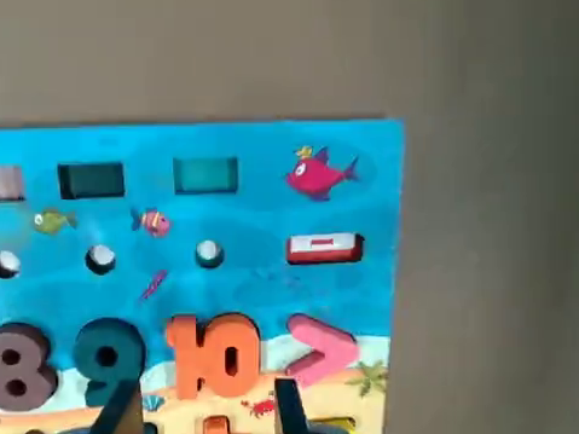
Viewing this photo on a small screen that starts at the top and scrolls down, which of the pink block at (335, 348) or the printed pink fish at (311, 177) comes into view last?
the pink block

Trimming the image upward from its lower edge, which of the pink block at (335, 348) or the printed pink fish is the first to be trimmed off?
the pink block

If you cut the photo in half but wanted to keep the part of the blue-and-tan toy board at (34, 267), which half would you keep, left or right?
left

